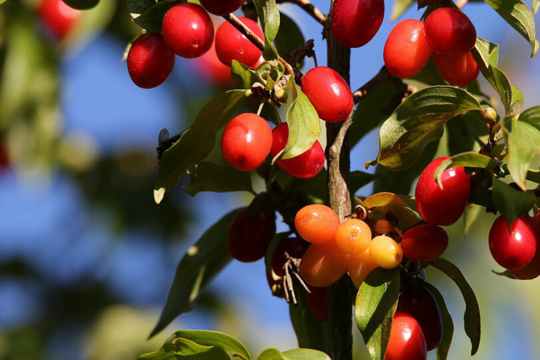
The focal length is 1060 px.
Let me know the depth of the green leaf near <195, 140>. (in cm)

29.3 cm

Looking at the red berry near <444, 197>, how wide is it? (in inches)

0.5 in

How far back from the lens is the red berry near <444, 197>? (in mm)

272 mm

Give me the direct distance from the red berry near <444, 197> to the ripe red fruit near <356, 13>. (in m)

0.057 m

